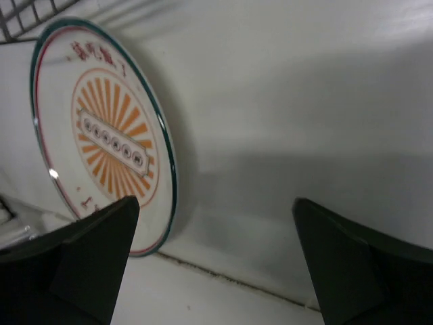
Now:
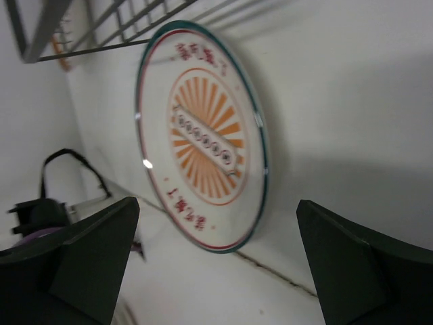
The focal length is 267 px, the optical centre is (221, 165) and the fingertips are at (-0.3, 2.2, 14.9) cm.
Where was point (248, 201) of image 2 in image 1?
[162, 200]
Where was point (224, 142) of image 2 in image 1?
[133, 144]
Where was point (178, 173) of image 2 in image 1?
[91, 181]
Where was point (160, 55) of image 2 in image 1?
[55, 55]
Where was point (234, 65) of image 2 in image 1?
[132, 65]
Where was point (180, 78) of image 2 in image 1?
[81, 79]
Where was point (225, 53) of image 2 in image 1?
[121, 53]
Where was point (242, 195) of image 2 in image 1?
[156, 195]
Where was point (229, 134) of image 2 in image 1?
[137, 135]
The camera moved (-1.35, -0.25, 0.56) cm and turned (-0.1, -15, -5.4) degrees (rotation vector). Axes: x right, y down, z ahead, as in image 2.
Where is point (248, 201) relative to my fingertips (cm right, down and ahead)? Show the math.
Same point in image 1: (162, 200)
Lens distortion: small
Without the rotation = (162, 200) rotated by (0.1, 15, 5.4) degrees = (230, 196)
Shift in x = 230 − 248 = -18 px
Pixels from centre = 230 − 221 = 9 px
Depth = (focal length × move right − pixels from centre × move ahead) / shift = (267 × (-1.35) − 9 × 0.56) / (-18) = (-360.45 − 5.04) / (-18) = -365.49 / (-18) = 20.3 cm
Right of the camera = (x − centre x) × depth / focal length = (248 − 221) × 20.3 / 267 = 2.1 cm
Down from the camera = (y − centre y) × depth / focal length = (201 − 165) × 20.3 / 267 = 2.7 cm
From the fingertips = (right, down, depth) − fingertips = (2.1, 2.7, 20.3) − (-0.3, 2.2, 14.9) = (2.4, 0.5, 5.4) cm
Between the fingers? no
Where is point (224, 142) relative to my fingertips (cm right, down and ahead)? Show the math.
Same point in image 1: (133, 144)
Lens distortion: small
Without the rotation = (133, 144) rotated by (0.1, 15, 5.4) degrees = (208, 140)
Shift in x = 208 − 224 = -16 px
Pixels from centre = 208 − 221 = -13 px
Depth = (focal length × move right − pixels from centre × move ahead) / shift = (267 × (-1.35) − (-13) × 0.56) / (-16) = (-360.45 − (-7.28)) / (-16) = -353.17 / (-16) = 22.1 cm
Right of the camera = (x − centre x) × depth / focal length = (224 − 221) × 22.1 / 267 = 0.2 cm
Down from the camera = (y − centre y) × depth / focal length = (142 − 165) × 22.1 / 267 = -1.9 cm
From the fingertips = (right, down, depth) − fingertips = (0.2, -1.9, 22.1) − (-0.3, 2.2, 14.9) = (0.5, -4.1, 7.2) cm
Between the fingers? no
